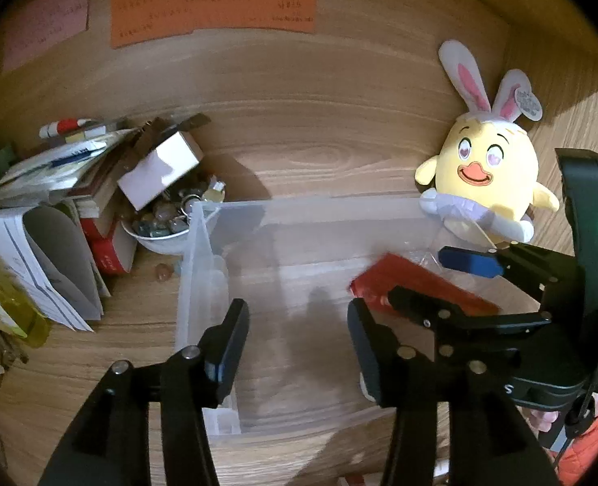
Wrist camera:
Let me know the depth of the spot at pixel (x=322, y=277). (Unit: inches)
Answer:
The depth of the spot at pixel (x=322, y=277) is 9.4 inches.
Let me know the depth of the spot at pixel (x=479, y=86). (Unit: inches)
Answer:
The depth of the spot at pixel (x=479, y=86) is 8.5 inches.
Let me know the depth of the spot at pixel (x=404, y=151). (Unit: inches)
Answer:
The depth of the spot at pixel (x=404, y=151) is 12.5 inches.
Let me know the depth of the spot at pixel (x=461, y=233). (Unit: inches)
Answer:
The depth of the spot at pixel (x=461, y=233) is 9.0 inches.
Let me know the depth of the spot at pixel (x=342, y=74). (Unit: inches)
Answer:
The depth of the spot at pixel (x=342, y=74) is 9.0 inches.
Let me know the depth of the spot at pixel (x=264, y=109). (Unit: inches)
Answer:
The depth of the spot at pixel (x=264, y=109) is 9.4 inches.
Find the depth of the spot at pixel (x=380, y=266). (Unit: inches)
Answer:
Looking through the camera, the spot at pixel (x=380, y=266) is about 8.4 inches away.
